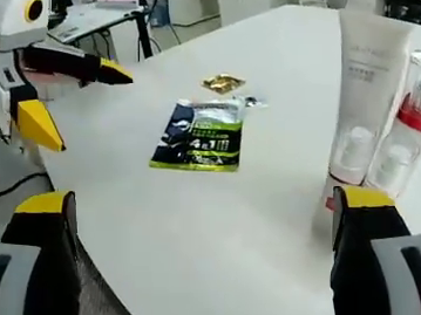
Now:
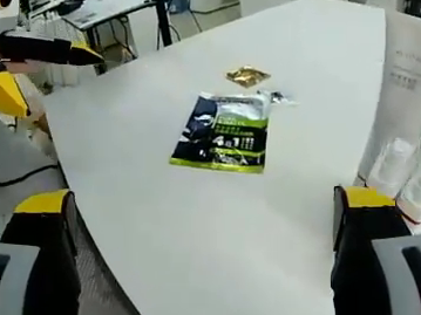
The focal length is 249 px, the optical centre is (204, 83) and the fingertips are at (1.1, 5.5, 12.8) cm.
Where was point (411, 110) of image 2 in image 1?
[370, 101]
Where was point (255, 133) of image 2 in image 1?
[230, 136]
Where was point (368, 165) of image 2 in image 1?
[333, 154]
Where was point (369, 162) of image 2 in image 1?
[334, 151]
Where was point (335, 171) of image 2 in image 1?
[309, 166]
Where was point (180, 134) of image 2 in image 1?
[158, 139]
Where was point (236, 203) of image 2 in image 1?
[213, 200]
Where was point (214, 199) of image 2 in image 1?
[193, 199]
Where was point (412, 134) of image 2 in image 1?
[373, 122]
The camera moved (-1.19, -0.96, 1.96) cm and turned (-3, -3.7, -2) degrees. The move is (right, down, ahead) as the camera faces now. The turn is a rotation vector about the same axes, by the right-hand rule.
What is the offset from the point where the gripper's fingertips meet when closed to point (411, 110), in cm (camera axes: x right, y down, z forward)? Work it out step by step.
Same point in image 1: (370, 101)
Lens distortion: too large to triangulate
Depth by eye ≈ 13.9 cm
Right of the camera ≈ 15.7 cm
Down from the camera ≈ 2.0 cm
From the fingertips = (right, down, depth) - fingertips = (15.7, 2.0, 13.9) - (1.1, 5.5, 12.8) = (14.6, -3.5, 1.1) cm
Would closing now pinch that exact spot? no
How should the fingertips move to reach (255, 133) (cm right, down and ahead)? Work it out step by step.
Same point in image 1: (230, 136)
Lens distortion: too large to triangulate
Depth by eye ≈ 32.6 cm
Right of the camera ≈ 7.0 cm
Down from the camera ≈ 6.8 cm
From the fingertips = (right, down, depth) - fingertips = (7.0, 6.8, 32.6) - (1.1, 5.5, 12.8) = (5.9, 1.3, 19.8) cm
Would closing now pinch that exact spot? no
